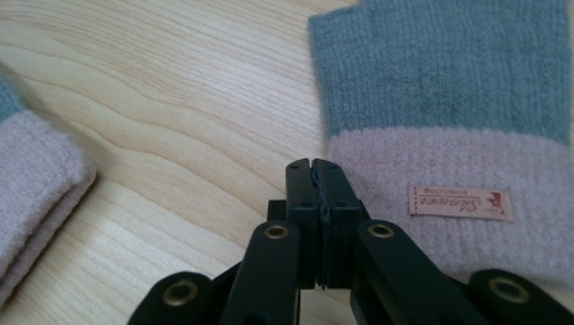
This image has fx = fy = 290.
distance camera the spot at (73, 67) Answer: 0.152 metres
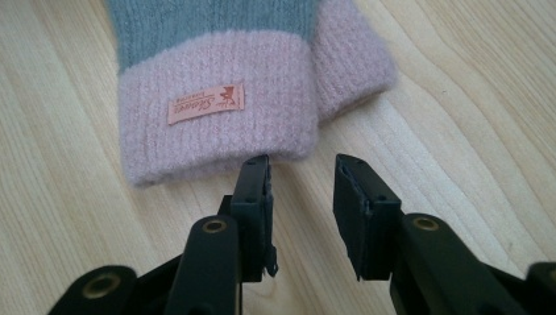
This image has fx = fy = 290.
distance camera the spot at (461, 27) Answer: 0.143 metres
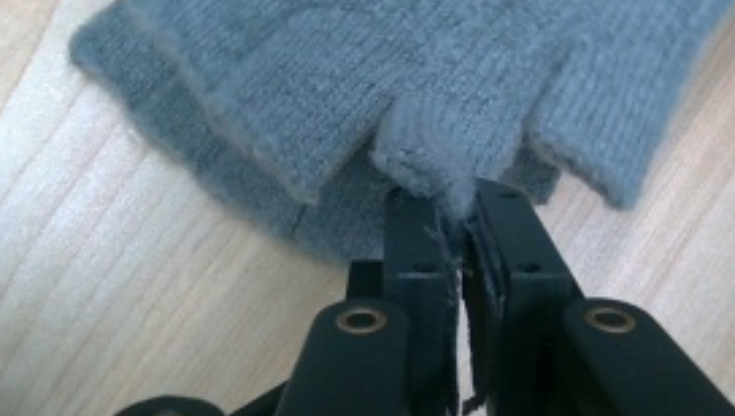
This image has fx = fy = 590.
distance camera the spot at (520, 125) Answer: 0.106 metres
